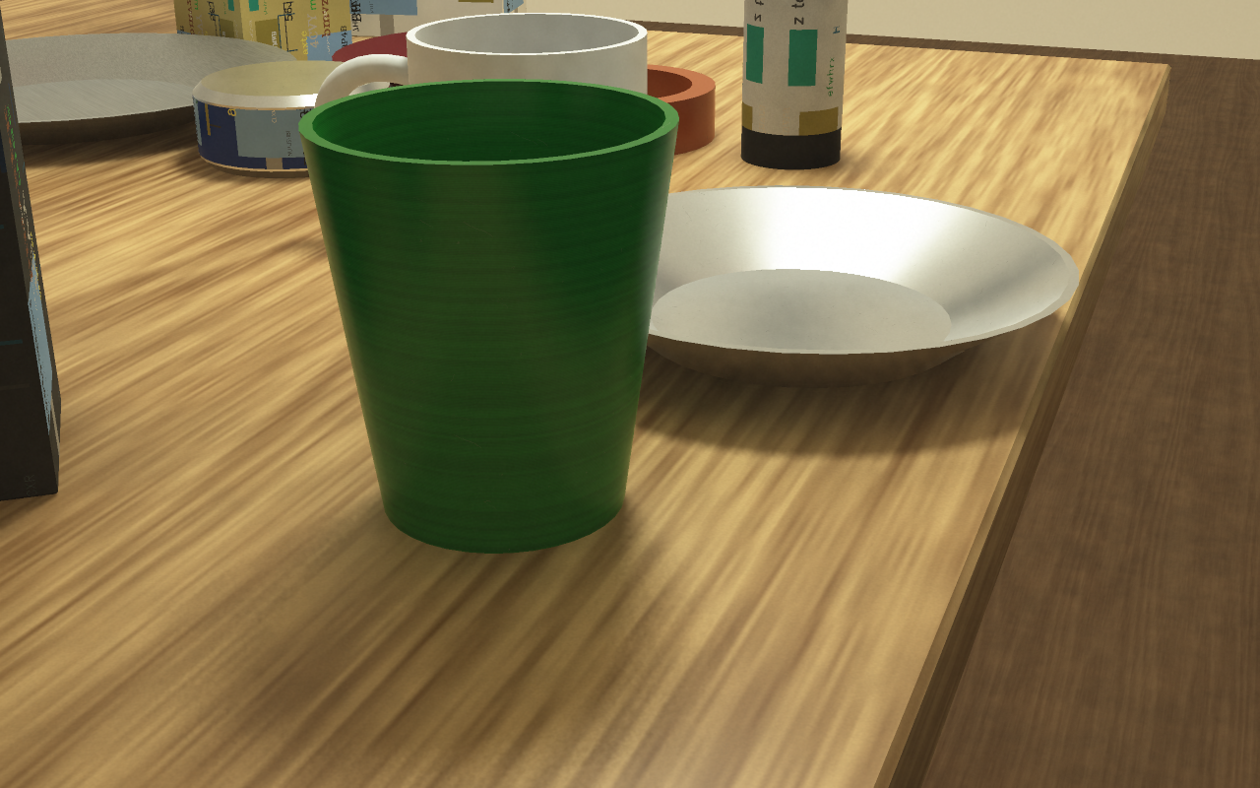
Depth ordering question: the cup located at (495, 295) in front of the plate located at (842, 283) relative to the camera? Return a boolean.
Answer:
true
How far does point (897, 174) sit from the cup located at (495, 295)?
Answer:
about 377 mm
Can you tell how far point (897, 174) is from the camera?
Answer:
about 672 mm
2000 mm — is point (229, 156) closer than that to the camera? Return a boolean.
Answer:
true
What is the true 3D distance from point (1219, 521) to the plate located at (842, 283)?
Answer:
about 1598 mm
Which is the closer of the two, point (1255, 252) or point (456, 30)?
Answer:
point (456, 30)
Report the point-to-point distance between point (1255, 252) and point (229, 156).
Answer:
about 2678 mm
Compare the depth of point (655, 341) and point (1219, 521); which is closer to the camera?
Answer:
point (655, 341)
